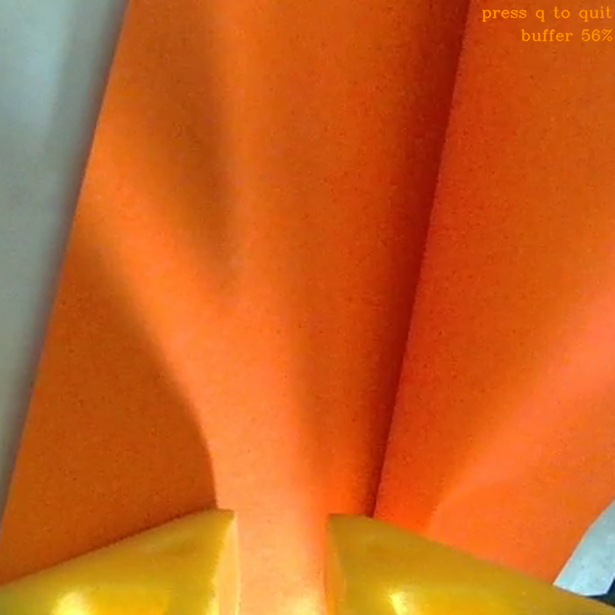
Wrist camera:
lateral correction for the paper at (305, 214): right by 0.003 m
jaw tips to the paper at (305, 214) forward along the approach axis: 0.011 m
